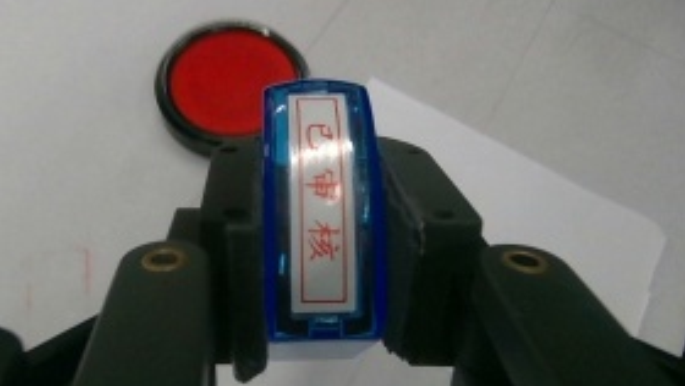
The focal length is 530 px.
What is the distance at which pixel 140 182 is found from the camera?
0.218 meters

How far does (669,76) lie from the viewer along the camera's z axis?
29.0cm

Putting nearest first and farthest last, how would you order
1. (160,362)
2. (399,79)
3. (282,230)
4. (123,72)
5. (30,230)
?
(160,362)
(282,230)
(30,230)
(123,72)
(399,79)

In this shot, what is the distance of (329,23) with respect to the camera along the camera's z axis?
27.3 centimetres

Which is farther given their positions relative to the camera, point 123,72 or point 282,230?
point 123,72

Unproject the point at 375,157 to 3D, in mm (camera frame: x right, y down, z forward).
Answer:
(6, -7, 105)

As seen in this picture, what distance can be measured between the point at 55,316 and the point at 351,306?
0.143 m

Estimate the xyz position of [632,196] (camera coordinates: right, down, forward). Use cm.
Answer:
(12.8, 0.2, 25.4)

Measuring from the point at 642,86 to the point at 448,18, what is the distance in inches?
3.95

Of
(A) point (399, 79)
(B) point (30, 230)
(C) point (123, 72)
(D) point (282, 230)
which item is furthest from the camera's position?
(A) point (399, 79)

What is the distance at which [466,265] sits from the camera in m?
0.089

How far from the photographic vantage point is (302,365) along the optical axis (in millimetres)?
195

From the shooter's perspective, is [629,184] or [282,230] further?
[629,184]

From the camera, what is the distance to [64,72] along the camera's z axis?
0.236 m

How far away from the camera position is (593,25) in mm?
299

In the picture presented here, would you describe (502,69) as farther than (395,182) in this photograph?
Yes

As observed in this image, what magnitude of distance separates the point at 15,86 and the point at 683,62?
327 millimetres

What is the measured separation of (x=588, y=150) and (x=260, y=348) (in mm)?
216

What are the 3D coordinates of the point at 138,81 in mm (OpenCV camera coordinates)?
(-95, -52, 240)

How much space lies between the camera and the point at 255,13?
0.882 ft

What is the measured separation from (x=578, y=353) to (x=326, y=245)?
4.7 cm

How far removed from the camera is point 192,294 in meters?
0.070

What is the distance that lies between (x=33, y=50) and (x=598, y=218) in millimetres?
268
